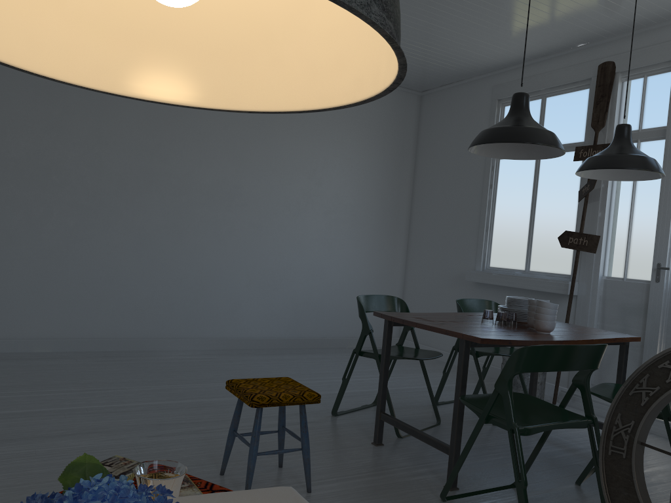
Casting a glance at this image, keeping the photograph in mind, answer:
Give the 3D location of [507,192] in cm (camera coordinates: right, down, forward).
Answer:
(204, -82, 690)

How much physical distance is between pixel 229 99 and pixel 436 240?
701 centimetres

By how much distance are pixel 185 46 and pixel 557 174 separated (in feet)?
19.5

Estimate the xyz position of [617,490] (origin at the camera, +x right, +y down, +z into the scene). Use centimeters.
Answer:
(134, 109, 276)

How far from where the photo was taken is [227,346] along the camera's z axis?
23.2 feet

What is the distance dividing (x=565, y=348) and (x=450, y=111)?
5530 mm

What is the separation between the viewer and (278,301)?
24.3 ft

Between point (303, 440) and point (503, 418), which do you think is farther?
point (303, 440)

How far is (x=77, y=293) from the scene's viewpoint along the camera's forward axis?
245 inches

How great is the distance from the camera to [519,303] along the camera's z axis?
4182 mm

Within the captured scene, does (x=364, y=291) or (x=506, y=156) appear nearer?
(x=506, y=156)

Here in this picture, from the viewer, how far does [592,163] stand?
4522 mm

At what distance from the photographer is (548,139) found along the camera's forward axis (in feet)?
12.4

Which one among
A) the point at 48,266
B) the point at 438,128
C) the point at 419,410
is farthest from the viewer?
the point at 438,128

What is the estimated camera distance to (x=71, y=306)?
6.19 meters

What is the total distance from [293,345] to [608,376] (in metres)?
3.72

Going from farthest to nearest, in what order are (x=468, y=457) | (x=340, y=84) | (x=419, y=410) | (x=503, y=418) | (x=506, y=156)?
1. (x=419, y=410)
2. (x=506, y=156)
3. (x=468, y=457)
4. (x=503, y=418)
5. (x=340, y=84)

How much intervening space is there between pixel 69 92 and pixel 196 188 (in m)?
1.64

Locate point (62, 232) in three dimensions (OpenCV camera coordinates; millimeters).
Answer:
(-2865, -314, 6099)

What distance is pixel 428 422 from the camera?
15.6ft

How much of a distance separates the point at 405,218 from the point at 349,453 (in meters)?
4.96

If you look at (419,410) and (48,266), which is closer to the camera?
(419,410)

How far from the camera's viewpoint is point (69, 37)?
0.91 meters
